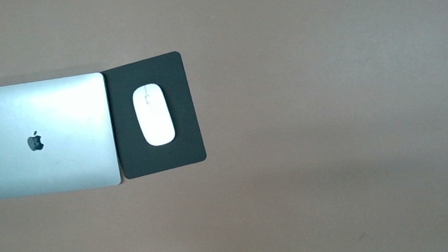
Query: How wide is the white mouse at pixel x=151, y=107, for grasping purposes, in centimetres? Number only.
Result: 5.6
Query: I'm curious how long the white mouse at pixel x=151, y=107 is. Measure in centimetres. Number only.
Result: 11.3
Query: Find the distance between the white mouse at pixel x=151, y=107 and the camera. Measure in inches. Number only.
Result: 23.0
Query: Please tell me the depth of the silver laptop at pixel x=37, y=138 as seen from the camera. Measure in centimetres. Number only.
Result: 60.5
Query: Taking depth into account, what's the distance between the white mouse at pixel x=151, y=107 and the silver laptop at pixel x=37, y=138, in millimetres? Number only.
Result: 225
